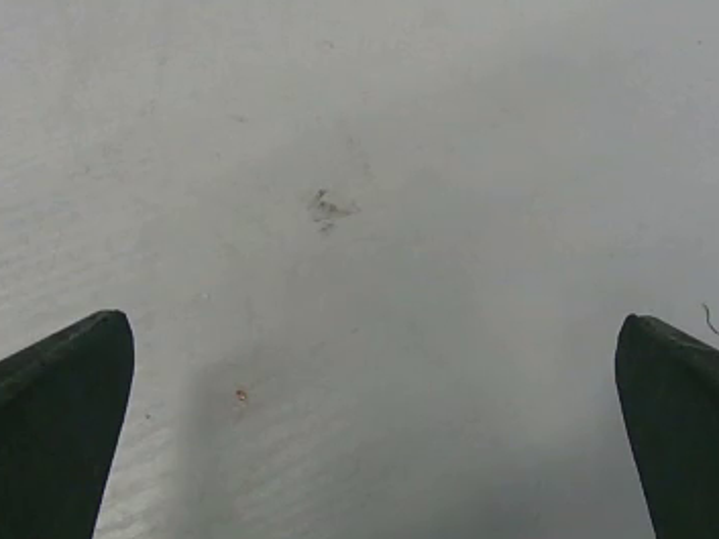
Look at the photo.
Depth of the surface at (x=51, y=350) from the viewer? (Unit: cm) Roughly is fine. ~12 cm
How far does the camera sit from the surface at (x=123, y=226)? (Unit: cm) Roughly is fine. ~21 cm
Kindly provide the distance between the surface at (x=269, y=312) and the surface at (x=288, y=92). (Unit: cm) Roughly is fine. ~6 cm
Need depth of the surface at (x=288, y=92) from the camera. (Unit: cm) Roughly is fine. ~22 cm
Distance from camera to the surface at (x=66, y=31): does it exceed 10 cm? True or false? true
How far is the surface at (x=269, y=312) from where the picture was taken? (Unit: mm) ~200 mm
